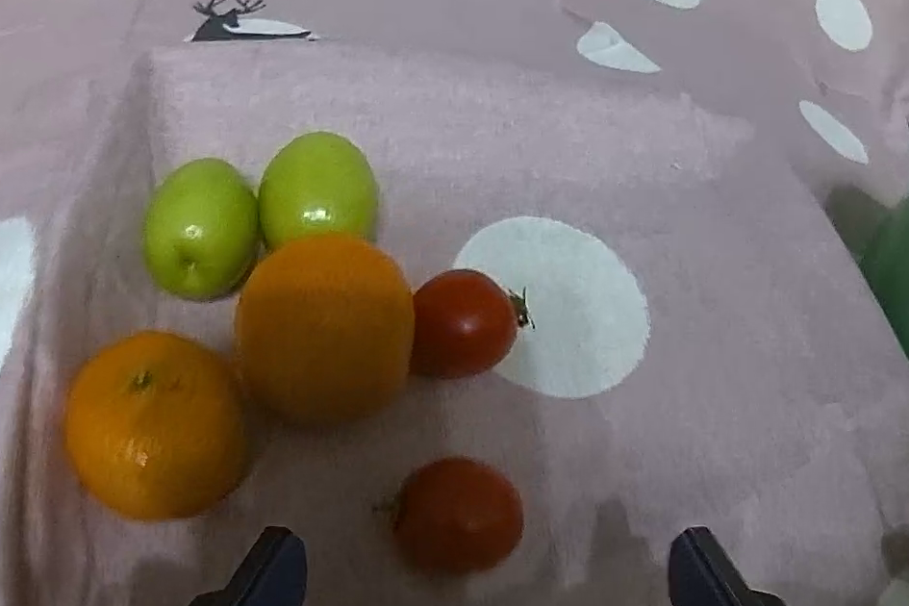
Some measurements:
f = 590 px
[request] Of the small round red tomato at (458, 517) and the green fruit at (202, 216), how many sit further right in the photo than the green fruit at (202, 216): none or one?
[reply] One.
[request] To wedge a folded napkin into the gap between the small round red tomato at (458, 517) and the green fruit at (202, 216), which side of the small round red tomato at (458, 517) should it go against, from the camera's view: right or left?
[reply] Left.
